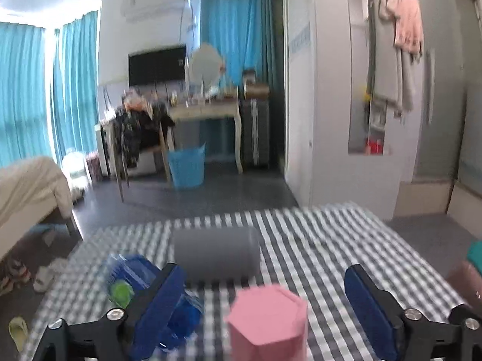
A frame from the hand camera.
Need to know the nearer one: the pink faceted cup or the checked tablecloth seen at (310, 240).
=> pink faceted cup
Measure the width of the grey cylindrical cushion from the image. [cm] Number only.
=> 6.5
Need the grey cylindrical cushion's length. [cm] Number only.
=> 10.1
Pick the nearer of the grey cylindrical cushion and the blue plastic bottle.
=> blue plastic bottle
